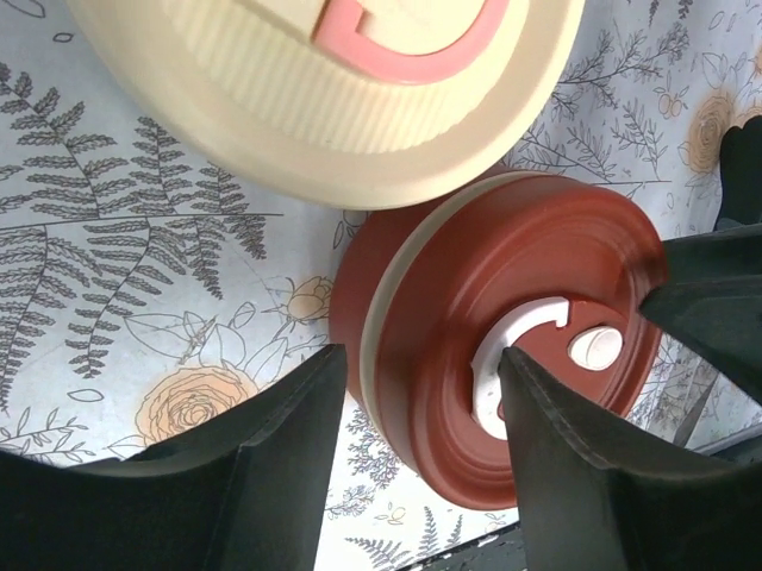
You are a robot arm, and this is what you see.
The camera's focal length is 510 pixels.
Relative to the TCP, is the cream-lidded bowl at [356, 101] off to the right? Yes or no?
no
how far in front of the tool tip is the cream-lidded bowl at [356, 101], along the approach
0.022 meters
